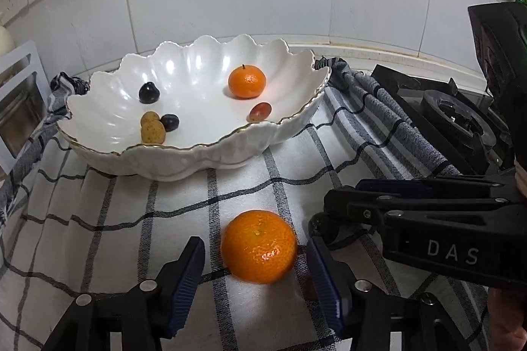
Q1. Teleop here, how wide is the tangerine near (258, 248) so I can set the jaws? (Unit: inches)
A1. 1.7 in

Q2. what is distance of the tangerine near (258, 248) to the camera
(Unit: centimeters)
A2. 12.0 cm

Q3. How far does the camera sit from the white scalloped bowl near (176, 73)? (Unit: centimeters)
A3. 30.2 cm

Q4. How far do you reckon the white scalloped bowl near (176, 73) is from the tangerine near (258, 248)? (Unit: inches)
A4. 11.5 in

